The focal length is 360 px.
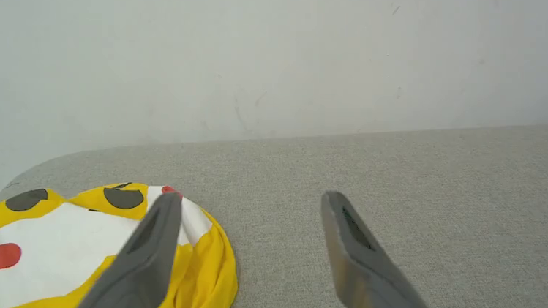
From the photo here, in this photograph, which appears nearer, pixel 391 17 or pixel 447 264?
pixel 447 264

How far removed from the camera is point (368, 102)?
609 millimetres

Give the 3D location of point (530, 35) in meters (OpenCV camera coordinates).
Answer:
(0.398, -0.184, 0.559)

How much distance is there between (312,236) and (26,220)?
0.717ft

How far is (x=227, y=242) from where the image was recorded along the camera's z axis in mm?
281

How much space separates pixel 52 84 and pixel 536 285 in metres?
0.646

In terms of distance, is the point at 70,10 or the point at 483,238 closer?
the point at 483,238

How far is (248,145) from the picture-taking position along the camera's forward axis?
45.2cm

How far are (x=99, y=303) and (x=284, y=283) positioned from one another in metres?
0.208

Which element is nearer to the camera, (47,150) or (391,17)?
(391,17)

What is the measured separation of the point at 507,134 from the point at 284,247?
1.111ft

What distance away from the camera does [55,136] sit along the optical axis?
61.0cm

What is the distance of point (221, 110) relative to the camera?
601 millimetres

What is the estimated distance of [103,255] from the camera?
0.788 feet

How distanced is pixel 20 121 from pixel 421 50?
662 millimetres

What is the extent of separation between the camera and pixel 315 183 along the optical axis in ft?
1.188

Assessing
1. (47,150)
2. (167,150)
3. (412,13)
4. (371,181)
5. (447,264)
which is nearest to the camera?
(447,264)

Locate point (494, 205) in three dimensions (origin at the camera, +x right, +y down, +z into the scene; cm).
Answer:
(19.5, 4.6, 32.3)

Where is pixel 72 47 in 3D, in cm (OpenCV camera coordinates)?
(-30.0, -15.8, 52.7)

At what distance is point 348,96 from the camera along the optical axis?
1.970ft

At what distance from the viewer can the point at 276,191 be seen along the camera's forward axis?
353 mm

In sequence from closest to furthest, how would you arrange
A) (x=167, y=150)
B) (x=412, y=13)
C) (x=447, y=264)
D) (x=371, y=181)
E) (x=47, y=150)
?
1. (x=447, y=264)
2. (x=371, y=181)
3. (x=167, y=150)
4. (x=412, y=13)
5. (x=47, y=150)

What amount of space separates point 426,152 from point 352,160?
88 mm
